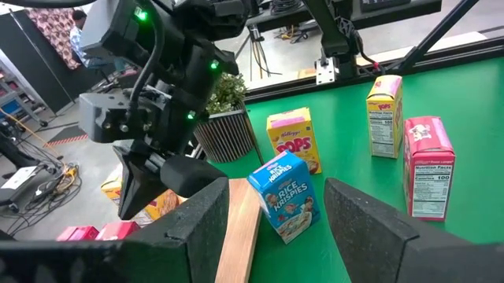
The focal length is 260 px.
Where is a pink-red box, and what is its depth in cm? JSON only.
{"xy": [75, 233], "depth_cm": 28.2}
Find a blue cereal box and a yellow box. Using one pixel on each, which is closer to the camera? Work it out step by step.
Blue cereal box: at (280, 181), depth ≈ 32.2 cm
Yellow box: at (289, 126), depth ≈ 41.1 cm
Comparison: 32.2 < 41.1
Closer: blue cereal box
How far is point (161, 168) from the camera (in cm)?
22.9
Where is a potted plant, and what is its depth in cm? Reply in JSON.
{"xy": [224, 134], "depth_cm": 53.9}
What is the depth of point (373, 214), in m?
0.072
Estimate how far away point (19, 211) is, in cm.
239.8
